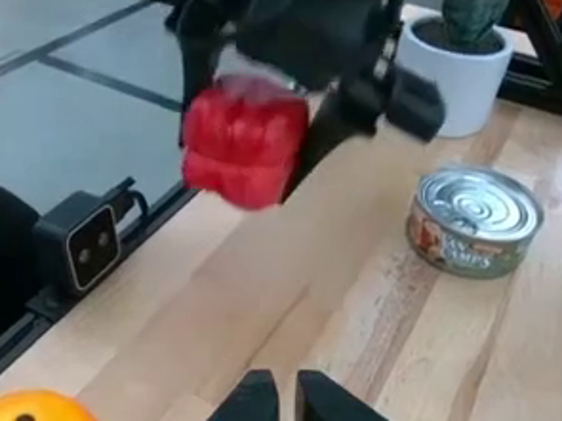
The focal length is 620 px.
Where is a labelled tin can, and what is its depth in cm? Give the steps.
Position in the image: (477, 212)
Opposite edges: (414, 202), (530, 240)
Apparent span = √((530 − 414)² + (240 − 202)²) = 122 px
Real span ≈ 7.7 cm
Depth = focal length × real span ÷ apparent span = 620 × 7.7 ÷ 122 = 39.1 cm
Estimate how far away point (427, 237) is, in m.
0.42
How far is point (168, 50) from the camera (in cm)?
251.2
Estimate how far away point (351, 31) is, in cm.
25.7
